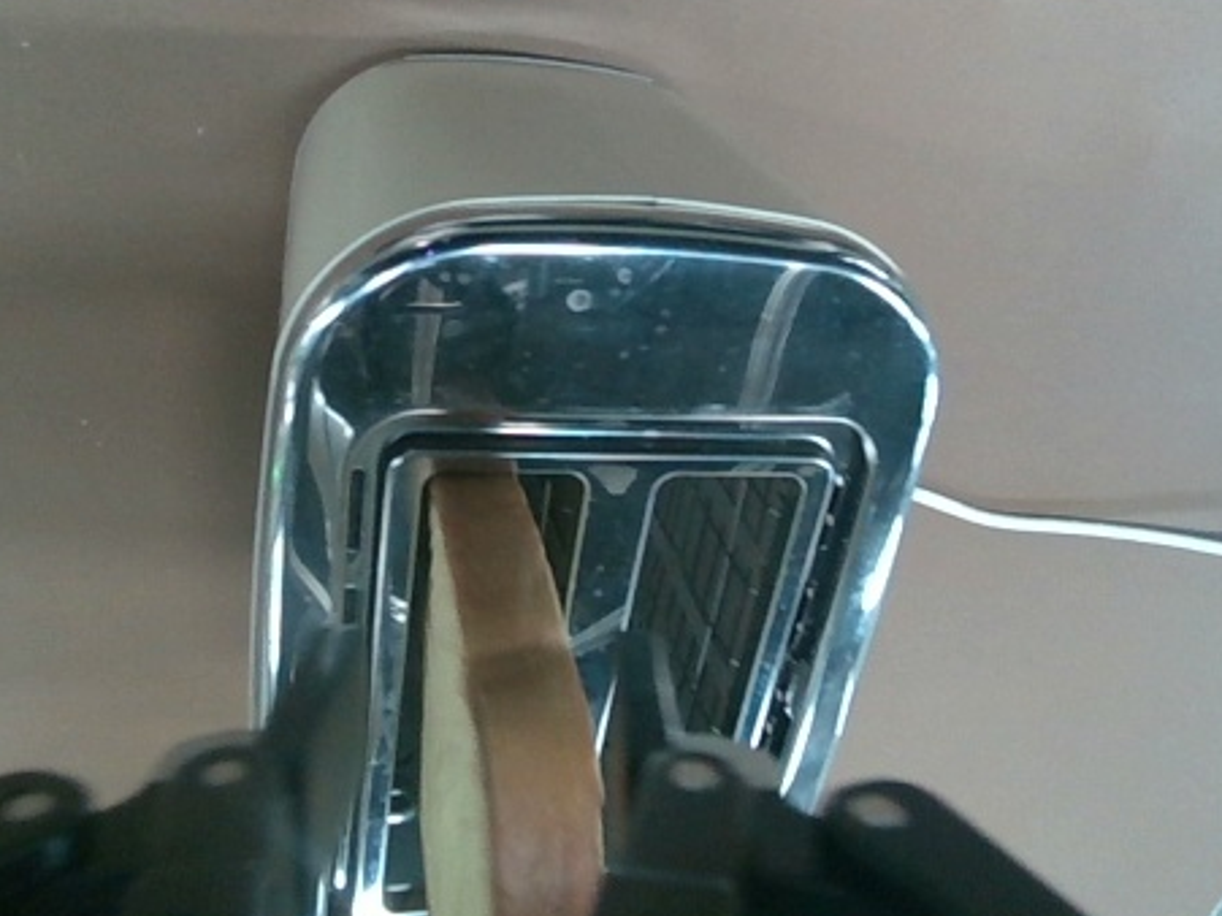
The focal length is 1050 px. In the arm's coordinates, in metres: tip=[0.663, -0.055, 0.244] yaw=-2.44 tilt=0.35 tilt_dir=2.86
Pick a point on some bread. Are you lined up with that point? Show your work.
Bread: pixel (502, 714)
Where the gripper would land: (450, 487)
Offset right in the image ≈ 0.003 m
Offset up in the image ≈ -0.014 m
Image right, in the arm's axes = (cos(yaw), sin(yaw)) = (cos(-2.44), sin(-2.44)) = (-0.764, -0.645)
Image up, in the arm's axes = (-sin(yaw), cos(yaw)) = (0.645, -0.764)
Move = offset right × image right + offset up × image up = 0.003 × (-0.764, -0.645) + (-0.014) × (0.645, -0.764) = (-0.011, 0.009) m
Goal = tip + move = (0.663, -0.055) + (-0.011, 0.009) = (0.652, -0.046) m
Length of the move = √((-0.011)² + 0.009²) = 0.014 m
Lined up (within 0.02 m)? 0.014 < 0.02, so yes
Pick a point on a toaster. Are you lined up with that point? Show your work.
Toaster: pixel (583, 361)
Where the gripper would land: (450, 487)
Offset right in the image ≈ 0.029 m
Offset up in the image ≈ 0.024 m
Image right, in the arm's axes = (cos(yaw), sin(yaw)) = (cos(-2.44), sin(-2.44)) = (-0.764, -0.645)
Image up, in the arm's axes = (-sin(yaw), cos(yaw)) = (0.645, -0.764)
Move = offset right × image right + offset up × image up = 0.029 × (-0.764, -0.645) + 0.024 × (0.645, -0.764) = (-0.007, -0.037) m
Goal = tip + move = (0.663, -0.055) + (-0.007, -0.037) = (0.656, -0.092) m
Length of the move = √((-0.007)² + (-0.037)²) = 0.038 m
Lined up (within 0.02 m)? 0.038 ≥ 0.02, so no
